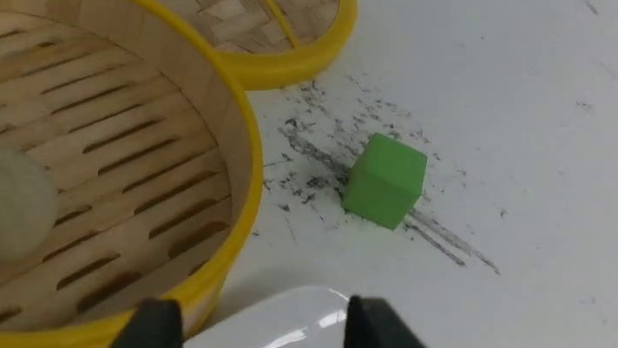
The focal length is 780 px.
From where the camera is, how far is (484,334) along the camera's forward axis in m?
0.437

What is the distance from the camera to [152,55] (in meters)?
0.424

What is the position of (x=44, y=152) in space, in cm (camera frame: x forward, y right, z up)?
(36.7, -12.7, 1.0)

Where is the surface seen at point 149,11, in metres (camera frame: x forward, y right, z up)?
(0.408, -0.084, 0.086)

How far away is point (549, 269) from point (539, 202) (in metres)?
0.053

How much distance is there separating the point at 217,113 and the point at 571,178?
271 mm

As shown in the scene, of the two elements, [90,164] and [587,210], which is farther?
[587,210]

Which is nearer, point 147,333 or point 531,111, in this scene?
point 147,333

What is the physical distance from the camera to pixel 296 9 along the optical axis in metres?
0.519

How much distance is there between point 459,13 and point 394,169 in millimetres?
240

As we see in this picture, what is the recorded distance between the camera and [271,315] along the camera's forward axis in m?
0.378

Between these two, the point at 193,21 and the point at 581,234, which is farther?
the point at 581,234

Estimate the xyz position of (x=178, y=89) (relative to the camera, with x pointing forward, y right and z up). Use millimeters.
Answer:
(425, -72, 46)

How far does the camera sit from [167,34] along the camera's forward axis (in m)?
0.410

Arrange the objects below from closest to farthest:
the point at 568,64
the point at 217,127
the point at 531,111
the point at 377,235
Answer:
1. the point at 217,127
2. the point at 377,235
3. the point at 531,111
4. the point at 568,64

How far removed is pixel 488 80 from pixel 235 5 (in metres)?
0.206

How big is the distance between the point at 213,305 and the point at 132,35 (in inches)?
6.13

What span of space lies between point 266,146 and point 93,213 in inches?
5.39

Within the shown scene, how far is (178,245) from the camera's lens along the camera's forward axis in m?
0.363

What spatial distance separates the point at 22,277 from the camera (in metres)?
0.323

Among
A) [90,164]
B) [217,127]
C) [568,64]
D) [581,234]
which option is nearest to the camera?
[90,164]

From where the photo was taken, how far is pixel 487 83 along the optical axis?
0.587 metres

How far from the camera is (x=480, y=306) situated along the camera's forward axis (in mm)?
448
